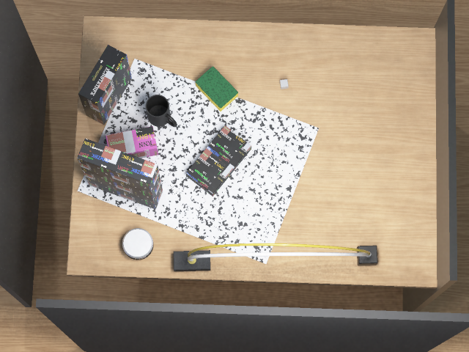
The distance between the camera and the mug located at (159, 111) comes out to 352 cm.
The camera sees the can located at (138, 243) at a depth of 340 cm.
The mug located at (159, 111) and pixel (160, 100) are 5 cm apart.
